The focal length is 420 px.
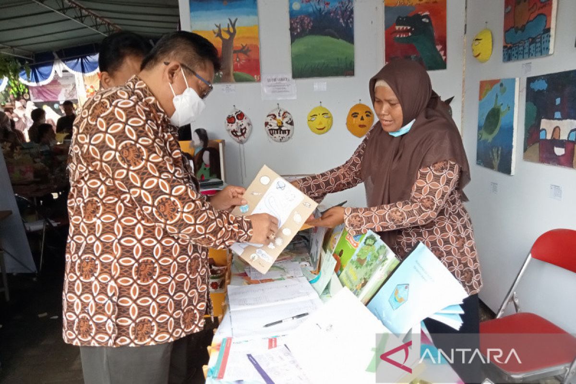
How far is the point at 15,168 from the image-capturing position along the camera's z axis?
4391mm

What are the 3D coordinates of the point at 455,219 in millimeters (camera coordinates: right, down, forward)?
(641, 106, 1604)

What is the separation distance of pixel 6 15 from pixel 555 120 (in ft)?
24.2

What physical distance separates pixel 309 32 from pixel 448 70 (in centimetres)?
116

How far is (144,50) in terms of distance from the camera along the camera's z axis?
5.98ft

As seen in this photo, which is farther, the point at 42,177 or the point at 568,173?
the point at 42,177

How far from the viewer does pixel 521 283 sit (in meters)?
2.58

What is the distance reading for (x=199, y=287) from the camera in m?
1.42

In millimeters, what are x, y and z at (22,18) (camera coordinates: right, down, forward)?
(-4192, -2750, 6613)

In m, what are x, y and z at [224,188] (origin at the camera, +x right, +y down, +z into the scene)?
(-0.27, -0.01, 1.77)

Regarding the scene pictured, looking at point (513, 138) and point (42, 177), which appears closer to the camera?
point (513, 138)

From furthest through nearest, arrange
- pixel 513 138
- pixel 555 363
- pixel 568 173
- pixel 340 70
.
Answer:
pixel 340 70, pixel 513 138, pixel 568 173, pixel 555 363

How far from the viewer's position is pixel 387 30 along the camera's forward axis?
3295 mm

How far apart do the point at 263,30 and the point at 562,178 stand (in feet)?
7.55

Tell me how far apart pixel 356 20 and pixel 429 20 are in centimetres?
57

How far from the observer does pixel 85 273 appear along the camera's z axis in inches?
50.5

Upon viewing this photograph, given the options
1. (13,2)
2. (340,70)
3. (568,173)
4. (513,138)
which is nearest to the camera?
(568,173)

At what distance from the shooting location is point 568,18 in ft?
6.77

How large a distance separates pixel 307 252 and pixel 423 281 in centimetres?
110

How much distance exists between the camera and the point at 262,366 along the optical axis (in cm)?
120

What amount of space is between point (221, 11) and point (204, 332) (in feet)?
8.11

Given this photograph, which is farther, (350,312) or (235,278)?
(235,278)

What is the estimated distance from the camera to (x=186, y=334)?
1.42 metres
